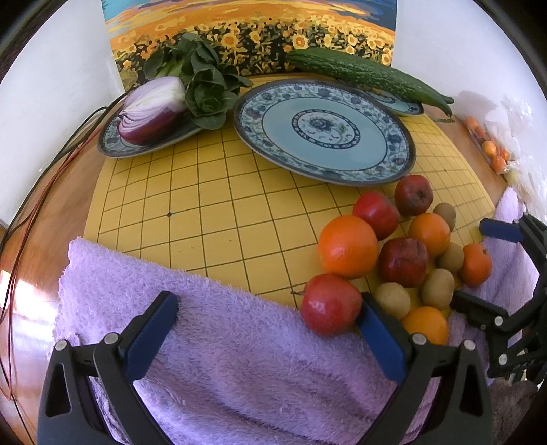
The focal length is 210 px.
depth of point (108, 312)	3.9 in.
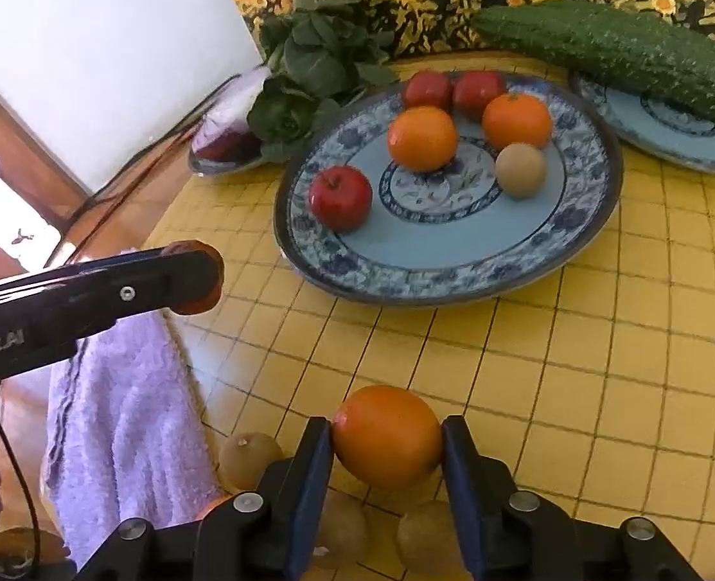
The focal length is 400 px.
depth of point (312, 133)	9.3 in.
